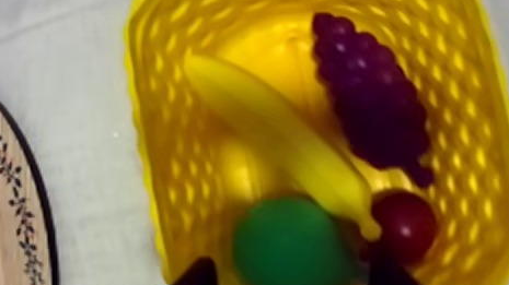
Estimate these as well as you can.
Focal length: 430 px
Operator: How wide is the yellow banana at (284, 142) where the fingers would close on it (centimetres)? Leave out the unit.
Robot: 3.6
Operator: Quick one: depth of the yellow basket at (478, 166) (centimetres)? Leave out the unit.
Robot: 23.5
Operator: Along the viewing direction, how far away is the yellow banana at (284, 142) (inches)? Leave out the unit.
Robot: 9.8
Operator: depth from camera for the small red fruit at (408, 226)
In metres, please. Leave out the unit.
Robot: 0.247
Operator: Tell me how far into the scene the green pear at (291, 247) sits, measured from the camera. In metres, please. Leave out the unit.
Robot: 0.221
